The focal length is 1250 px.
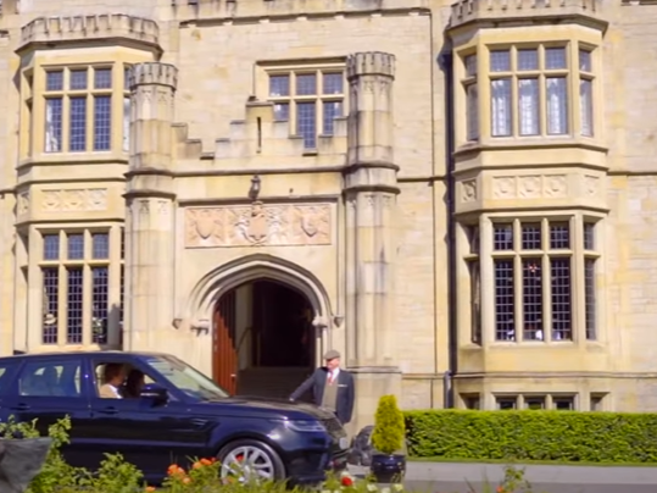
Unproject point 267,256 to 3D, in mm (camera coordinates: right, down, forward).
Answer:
(-1135, 192, 23132)

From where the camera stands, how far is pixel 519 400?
23.3 metres

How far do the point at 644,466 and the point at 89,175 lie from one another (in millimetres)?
12153

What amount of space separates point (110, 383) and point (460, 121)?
1205cm

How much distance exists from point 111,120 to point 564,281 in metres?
9.58

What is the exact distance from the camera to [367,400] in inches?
836

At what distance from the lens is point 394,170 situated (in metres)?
22.5

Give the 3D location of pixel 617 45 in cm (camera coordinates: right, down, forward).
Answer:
(567, -394, 2469)

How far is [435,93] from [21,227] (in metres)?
8.94

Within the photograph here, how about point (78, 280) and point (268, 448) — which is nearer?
point (268, 448)

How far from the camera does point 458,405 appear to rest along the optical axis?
23.8m

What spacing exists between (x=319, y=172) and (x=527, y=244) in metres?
4.29

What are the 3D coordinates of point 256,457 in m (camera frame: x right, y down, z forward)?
(-0.77, 2.25, 13.32)

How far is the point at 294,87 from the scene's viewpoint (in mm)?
25771

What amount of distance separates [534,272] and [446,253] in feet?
5.83

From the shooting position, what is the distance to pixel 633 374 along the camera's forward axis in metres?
23.8

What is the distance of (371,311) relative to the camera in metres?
21.9

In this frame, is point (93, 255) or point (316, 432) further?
point (93, 255)

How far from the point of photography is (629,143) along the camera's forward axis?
24.4 m

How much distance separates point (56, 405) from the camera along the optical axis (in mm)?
14076
